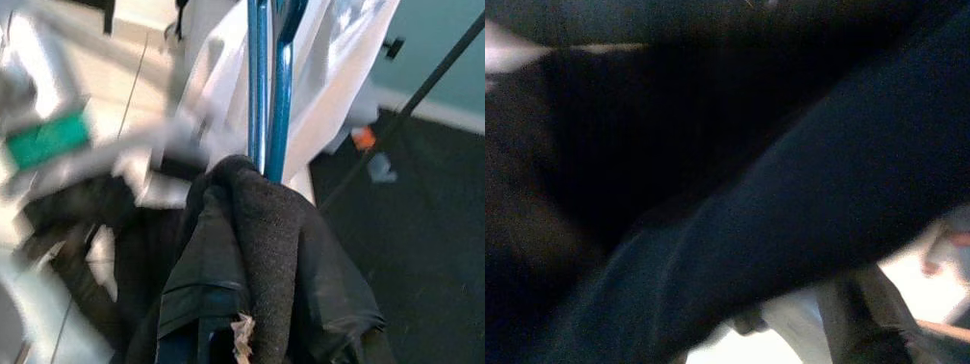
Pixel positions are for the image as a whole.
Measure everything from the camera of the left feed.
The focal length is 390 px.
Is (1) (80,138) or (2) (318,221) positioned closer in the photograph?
(2) (318,221)

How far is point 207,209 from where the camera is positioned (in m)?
0.088

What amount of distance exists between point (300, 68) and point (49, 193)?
0.397 metres

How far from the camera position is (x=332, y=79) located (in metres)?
0.582

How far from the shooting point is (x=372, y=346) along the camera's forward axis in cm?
6.6

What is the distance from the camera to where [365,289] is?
0.073m

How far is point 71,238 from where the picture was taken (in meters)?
0.228

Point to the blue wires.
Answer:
(268, 77)

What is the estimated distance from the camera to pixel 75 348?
0.831m

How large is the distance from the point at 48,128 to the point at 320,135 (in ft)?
1.712

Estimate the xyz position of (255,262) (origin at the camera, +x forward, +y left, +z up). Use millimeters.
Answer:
(71, -2, -14)

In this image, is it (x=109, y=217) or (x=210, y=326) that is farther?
(x=109, y=217)

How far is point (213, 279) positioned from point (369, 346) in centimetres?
2.7

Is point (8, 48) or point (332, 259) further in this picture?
point (8, 48)

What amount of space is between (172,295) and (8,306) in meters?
0.441

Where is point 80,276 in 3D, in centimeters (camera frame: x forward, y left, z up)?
(22.2, 9.3, -5.4)

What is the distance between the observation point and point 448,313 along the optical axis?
106.5 cm

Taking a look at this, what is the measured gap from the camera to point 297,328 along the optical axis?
0.067 metres

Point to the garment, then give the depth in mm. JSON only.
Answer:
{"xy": [268, 259], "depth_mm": 71}
